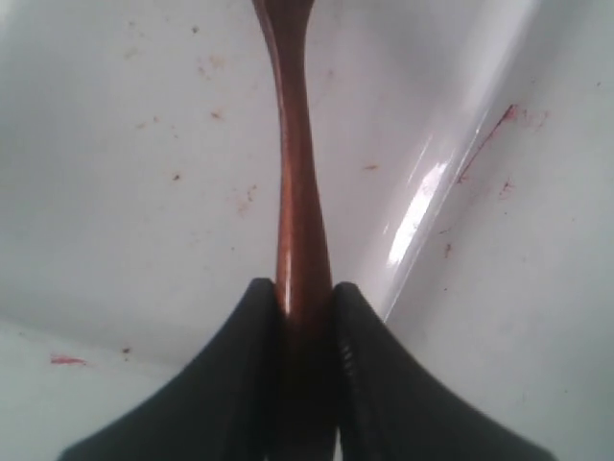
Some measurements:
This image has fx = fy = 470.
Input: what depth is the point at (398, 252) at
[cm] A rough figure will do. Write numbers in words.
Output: Twenty centimetres
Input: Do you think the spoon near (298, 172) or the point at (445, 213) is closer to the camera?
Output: The spoon near (298, 172)
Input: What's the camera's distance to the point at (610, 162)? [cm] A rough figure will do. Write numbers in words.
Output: Twenty-two centimetres
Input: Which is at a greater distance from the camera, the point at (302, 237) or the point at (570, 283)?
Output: The point at (570, 283)
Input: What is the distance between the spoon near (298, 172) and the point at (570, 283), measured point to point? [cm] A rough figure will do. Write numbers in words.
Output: Eighteen centimetres
